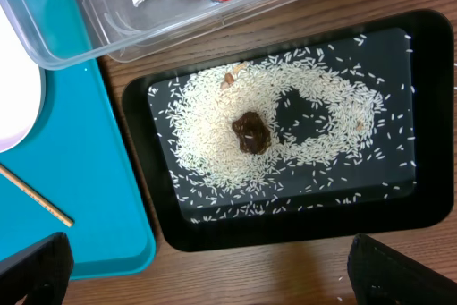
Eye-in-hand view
Operator: In the direction the gripper is pointing, how far off is the black tray at (418, 210), in cm?
Robot: Estimated 16.0 cm.
Operator: In image terms, is the black tray at (418, 210) left of the end effector? Answer yes or no.
Robot: No.
